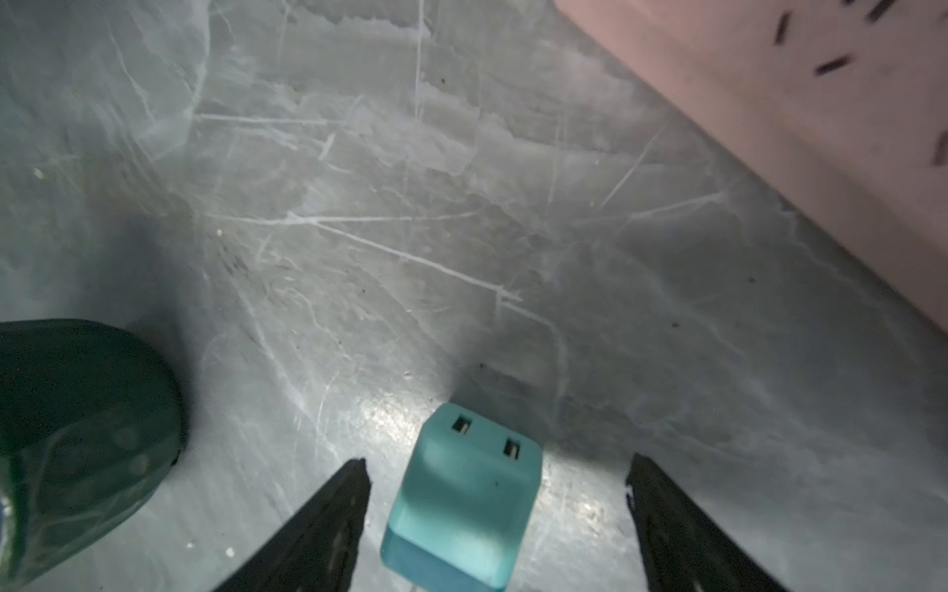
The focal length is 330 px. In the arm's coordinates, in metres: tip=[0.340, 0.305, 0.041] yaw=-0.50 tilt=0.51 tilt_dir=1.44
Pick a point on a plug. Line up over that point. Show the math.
Plug: pixel (465, 506)
Going straight down, the gripper lands at: (491, 477)
Offset right in the picture ≈ -0.006 m
Offset up in the picture ≈ -0.007 m
Picture right, in the arm's axes = (cos(yaw), sin(yaw)) = (cos(-0.50), sin(-0.50)) = (0.878, -0.479)
Picture up, in the arm's axes = (-sin(yaw), cos(yaw)) = (0.479, 0.878)
Move = offset right * picture right + offset up * picture up = -0.006 * (0.878, -0.479) + (-0.007) * (0.479, 0.878) = (-0.009, -0.003) m
Target = tip + move = (0.340, 0.305) + (-0.009, -0.003) = (0.331, 0.302) m
Distance to move = sqrt((-0.009)^2 + (-0.003)^2) = 0.009 m
Lined up before moving (within 0.02 m)? 0.009 < 0.02, so yes
